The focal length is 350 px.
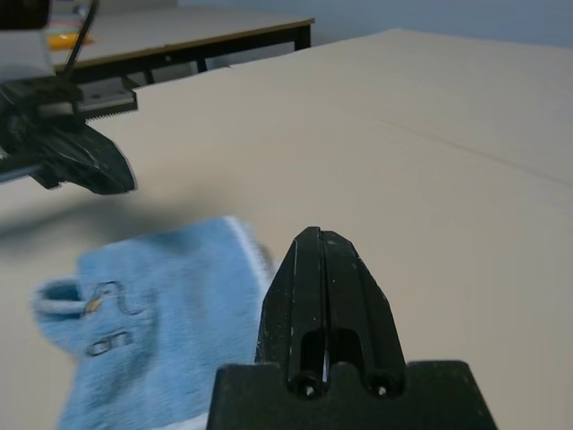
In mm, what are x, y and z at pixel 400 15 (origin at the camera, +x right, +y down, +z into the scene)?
(366, -615, 1084)

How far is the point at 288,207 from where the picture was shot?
30.8cm

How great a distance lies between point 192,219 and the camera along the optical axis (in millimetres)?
299

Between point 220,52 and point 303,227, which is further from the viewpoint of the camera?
point 220,52

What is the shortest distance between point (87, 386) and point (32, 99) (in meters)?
0.17

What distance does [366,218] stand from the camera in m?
0.29

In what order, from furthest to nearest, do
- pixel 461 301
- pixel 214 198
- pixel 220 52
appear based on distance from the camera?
pixel 220 52 → pixel 214 198 → pixel 461 301

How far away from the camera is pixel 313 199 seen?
1.036 ft

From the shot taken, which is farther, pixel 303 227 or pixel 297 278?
pixel 303 227

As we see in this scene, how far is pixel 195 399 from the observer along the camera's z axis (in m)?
0.15

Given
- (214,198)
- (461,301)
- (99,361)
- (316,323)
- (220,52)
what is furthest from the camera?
(220,52)

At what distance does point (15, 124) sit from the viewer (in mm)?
216

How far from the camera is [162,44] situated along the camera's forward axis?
0.89 meters

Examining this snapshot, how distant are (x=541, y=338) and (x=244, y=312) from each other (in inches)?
6.48

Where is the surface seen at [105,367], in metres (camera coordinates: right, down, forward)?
(-0.079, 0.068, 0.156)

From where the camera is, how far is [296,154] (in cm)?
39.2

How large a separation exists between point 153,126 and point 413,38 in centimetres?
78.1

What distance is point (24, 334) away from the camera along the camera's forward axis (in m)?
0.21

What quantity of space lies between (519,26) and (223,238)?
948 millimetres

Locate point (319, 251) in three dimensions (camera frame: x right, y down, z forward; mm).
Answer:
(11, 11, 103)

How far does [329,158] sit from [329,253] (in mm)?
289

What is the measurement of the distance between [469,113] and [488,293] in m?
0.33

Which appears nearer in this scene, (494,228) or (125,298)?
(125,298)
